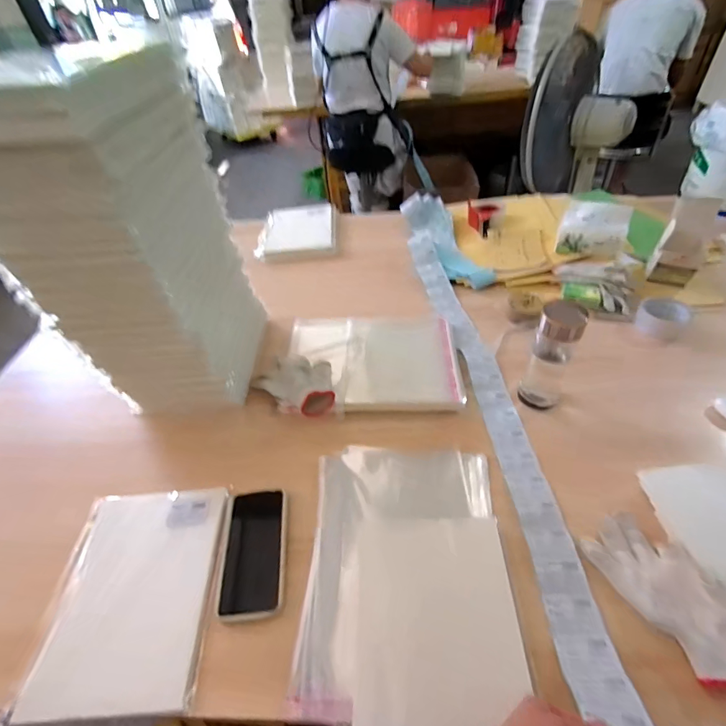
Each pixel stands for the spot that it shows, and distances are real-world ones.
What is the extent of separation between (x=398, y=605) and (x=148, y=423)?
52.5cm

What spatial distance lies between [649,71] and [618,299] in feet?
5.921

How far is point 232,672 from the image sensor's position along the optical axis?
1.480ft

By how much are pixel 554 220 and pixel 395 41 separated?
1.413 meters

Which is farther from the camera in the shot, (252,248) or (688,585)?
(252,248)

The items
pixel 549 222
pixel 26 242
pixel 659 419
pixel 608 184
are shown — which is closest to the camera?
pixel 26 242

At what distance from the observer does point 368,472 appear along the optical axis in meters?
0.611

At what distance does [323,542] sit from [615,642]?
363mm

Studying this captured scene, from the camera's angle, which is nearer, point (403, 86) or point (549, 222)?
point (549, 222)

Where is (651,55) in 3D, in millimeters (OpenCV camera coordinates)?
(1364, -1458, 1888)

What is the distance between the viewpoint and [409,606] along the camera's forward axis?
48.2 centimetres

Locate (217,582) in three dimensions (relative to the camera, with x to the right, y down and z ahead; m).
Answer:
(-0.187, 0.282, 0.512)

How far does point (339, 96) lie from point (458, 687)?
2202 mm

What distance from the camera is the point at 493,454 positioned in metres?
0.614

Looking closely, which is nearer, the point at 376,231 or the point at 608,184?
the point at 376,231

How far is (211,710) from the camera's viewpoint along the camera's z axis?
431mm

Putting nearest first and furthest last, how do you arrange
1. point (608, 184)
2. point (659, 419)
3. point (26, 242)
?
1. point (26, 242)
2. point (659, 419)
3. point (608, 184)

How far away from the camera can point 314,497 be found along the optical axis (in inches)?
23.41

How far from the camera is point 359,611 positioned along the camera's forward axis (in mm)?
472

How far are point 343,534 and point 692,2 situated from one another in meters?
2.769

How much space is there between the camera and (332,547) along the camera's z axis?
537 mm

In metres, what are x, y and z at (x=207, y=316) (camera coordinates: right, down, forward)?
(-0.246, -0.074, 0.630)

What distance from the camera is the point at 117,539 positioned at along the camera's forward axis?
0.547 meters
